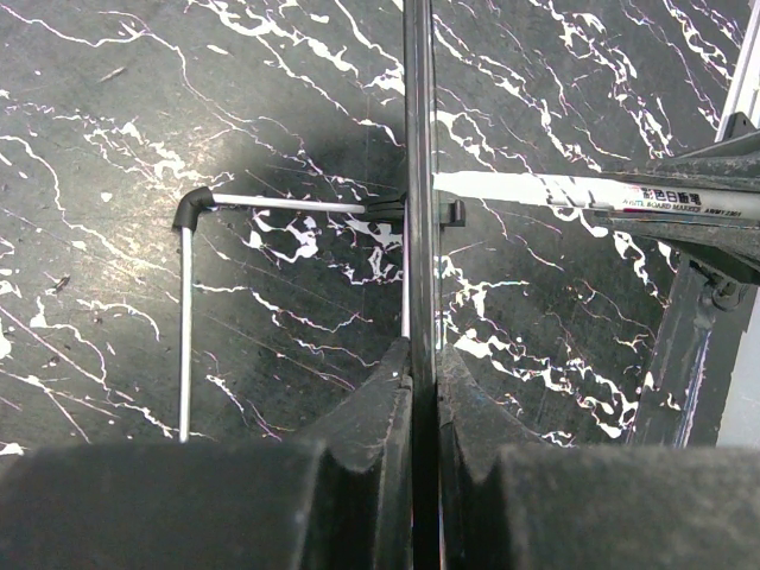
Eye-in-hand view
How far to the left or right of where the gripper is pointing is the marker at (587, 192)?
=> 52 mm right
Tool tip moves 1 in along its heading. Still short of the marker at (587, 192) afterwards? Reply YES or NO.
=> YES
